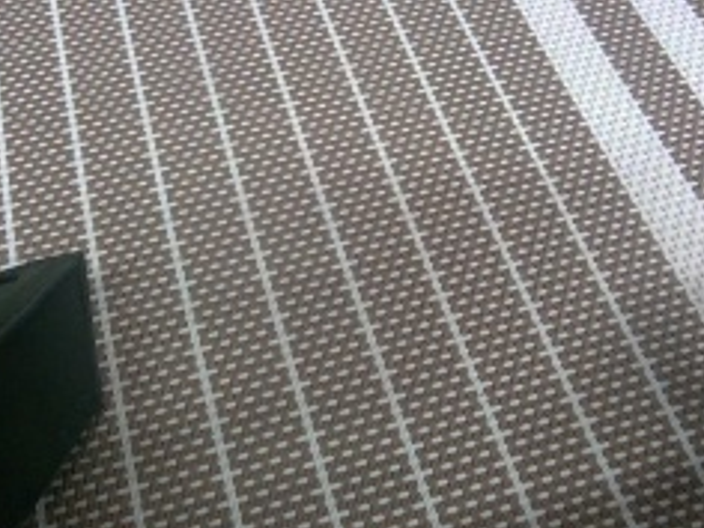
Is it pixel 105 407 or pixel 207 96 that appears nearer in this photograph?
pixel 105 407

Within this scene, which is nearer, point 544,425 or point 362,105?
point 544,425

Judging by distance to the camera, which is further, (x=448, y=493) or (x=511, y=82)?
(x=511, y=82)

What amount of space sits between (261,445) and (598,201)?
0.227ft

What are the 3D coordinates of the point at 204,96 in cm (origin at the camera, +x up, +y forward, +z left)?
(3.2, 12.2, 2.8)

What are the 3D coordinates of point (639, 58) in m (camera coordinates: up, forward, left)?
(0.040, 0.126, -0.056)

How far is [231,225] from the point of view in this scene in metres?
0.110

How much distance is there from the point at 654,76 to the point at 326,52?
0.063 meters

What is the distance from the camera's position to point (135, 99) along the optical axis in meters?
0.121

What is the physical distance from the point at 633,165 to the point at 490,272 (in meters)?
0.035

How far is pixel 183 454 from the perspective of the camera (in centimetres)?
9.3

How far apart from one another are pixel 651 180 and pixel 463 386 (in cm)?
5.1

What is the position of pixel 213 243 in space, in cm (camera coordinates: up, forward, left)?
(0.3, 10.8, 2.3)

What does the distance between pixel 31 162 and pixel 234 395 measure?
58mm

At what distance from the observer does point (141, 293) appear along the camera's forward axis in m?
0.104

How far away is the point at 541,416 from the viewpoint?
96 millimetres

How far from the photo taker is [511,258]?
0.351ft

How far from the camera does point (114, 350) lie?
0.329 feet

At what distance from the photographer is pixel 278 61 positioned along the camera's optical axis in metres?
0.125

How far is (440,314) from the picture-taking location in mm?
103

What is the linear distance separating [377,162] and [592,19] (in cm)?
5.6
